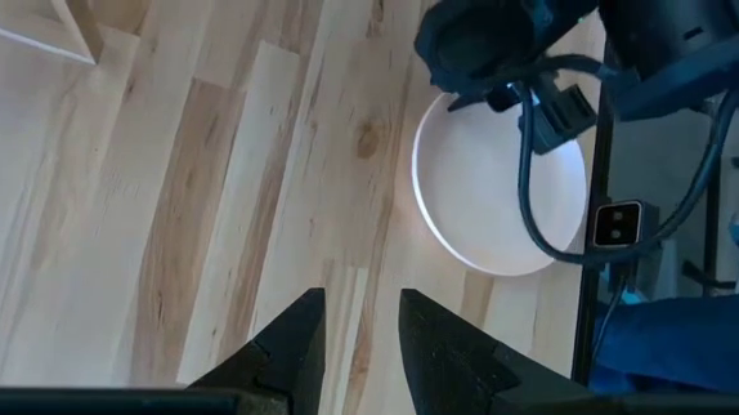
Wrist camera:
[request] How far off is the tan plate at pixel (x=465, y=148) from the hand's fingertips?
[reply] 32.6 cm
